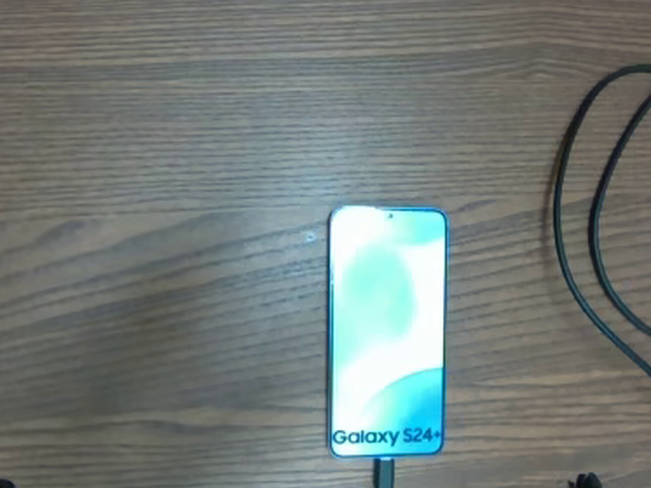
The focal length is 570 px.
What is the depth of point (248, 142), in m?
0.350
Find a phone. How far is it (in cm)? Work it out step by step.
Location: (388, 241)
Edges: (388, 208), (388, 455)
Apparent size = 455 − 208 = 247 px
True size ≈ 15.7 cm
Depth = focal length × true size / apparent size = 570 × 15.7 / 247 = 36.2 cm
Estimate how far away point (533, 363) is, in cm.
38.1
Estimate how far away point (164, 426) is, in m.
0.352
